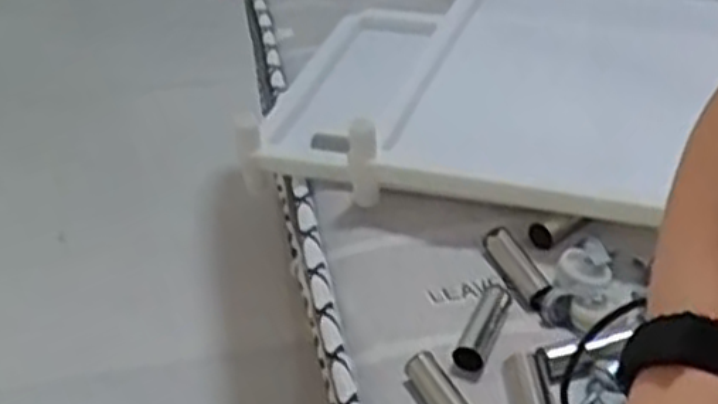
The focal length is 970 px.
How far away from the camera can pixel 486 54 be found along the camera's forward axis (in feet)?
3.33

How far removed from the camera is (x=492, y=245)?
0.77m

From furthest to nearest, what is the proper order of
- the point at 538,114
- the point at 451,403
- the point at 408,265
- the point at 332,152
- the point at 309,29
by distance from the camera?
1. the point at 309,29
2. the point at 538,114
3. the point at 332,152
4. the point at 408,265
5. the point at 451,403

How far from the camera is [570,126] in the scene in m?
1.05

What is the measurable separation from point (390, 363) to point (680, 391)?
336mm

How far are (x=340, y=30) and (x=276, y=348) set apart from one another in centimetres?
46.2

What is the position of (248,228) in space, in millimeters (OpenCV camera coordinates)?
(-177, 43, 1555)

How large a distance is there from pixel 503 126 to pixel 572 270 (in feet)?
0.97

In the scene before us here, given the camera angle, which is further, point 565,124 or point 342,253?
point 565,124

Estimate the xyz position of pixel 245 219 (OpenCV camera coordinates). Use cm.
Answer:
(-18.1, 2.7, 155.0)

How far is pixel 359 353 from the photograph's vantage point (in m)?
0.70

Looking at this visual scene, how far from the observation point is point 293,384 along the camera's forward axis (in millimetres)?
1312

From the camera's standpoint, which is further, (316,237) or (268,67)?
(268,67)

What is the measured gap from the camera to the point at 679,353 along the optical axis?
0.39 m

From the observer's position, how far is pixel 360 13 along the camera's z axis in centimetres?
113.3

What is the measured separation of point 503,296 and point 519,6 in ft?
1.51

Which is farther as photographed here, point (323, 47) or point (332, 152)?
point (323, 47)

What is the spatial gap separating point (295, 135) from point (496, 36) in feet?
0.86

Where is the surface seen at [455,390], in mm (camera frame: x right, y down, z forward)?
(64, 126, 654)

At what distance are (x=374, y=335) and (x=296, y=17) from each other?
59.0 centimetres

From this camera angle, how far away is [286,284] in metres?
1.65

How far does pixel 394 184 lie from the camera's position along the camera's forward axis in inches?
32.70

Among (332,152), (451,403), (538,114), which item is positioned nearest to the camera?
(451,403)
